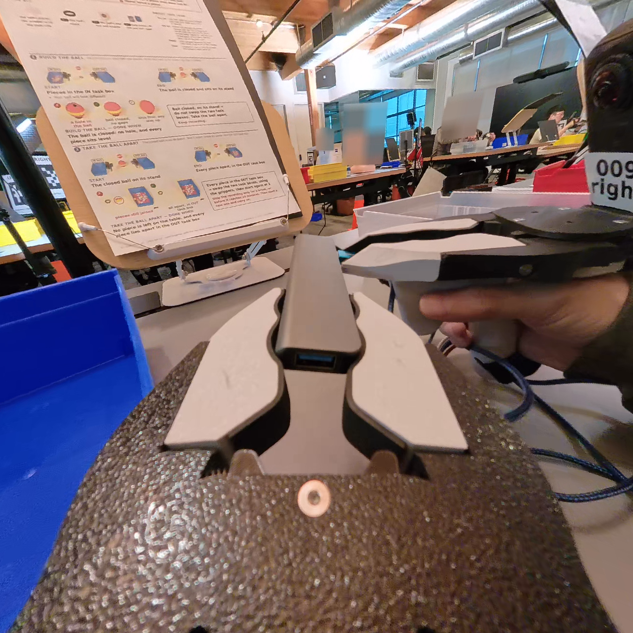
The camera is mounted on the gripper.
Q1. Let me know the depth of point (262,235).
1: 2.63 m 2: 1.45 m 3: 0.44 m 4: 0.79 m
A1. 3

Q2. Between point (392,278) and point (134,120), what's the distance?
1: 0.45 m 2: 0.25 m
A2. 1

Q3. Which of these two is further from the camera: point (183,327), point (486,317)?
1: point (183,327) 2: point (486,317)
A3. 1

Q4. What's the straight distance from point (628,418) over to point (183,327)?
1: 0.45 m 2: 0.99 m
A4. 1

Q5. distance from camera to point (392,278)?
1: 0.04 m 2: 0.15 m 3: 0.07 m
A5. 2

